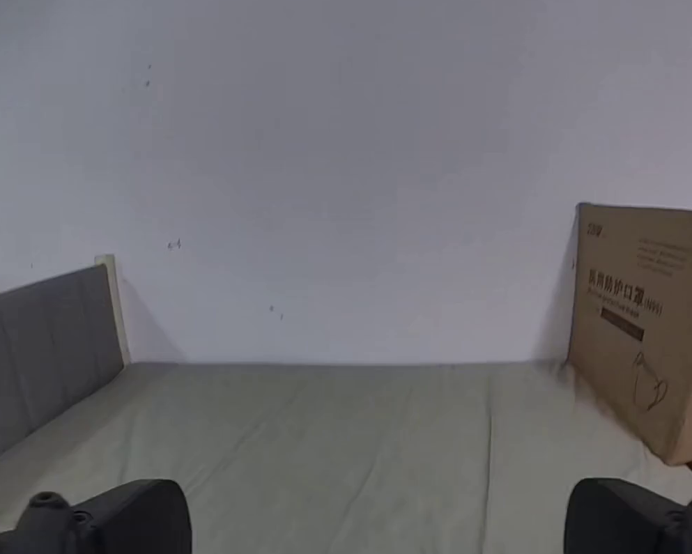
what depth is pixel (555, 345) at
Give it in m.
Pixel (555, 345) sits about 1.125 m away.
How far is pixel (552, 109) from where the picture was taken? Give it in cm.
The depth is 99.9 cm.
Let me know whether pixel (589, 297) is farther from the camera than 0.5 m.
yes
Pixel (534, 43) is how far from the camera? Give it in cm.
It's 96.3 cm away.
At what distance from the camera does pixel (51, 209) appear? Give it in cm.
Depth: 123.8 cm.
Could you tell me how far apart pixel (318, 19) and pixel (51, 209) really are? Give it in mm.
I'd say 1160 mm.
